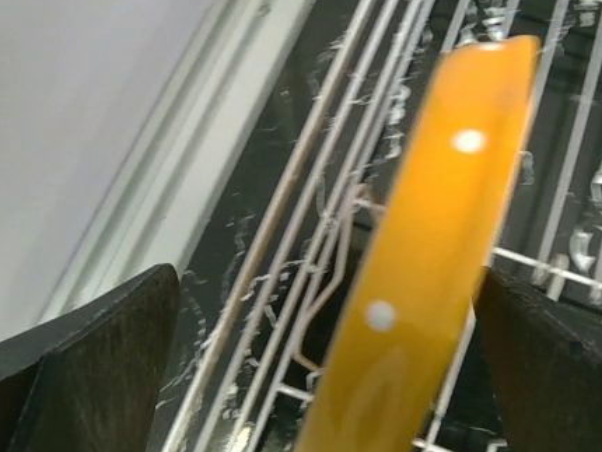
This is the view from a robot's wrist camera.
**Can you tell me which is farther away, the rack at (349,151) or the yellow plate at (426,291)?**
the rack

**Is the distance from the camera to point (220,437) greater than the distance to point (328,27)? Answer yes or no.**
no

**How far back from the lens is point (557,185)?**
approx. 13 inches

**Tell which is farther away: point (429,321) or point (259,231).**
point (259,231)

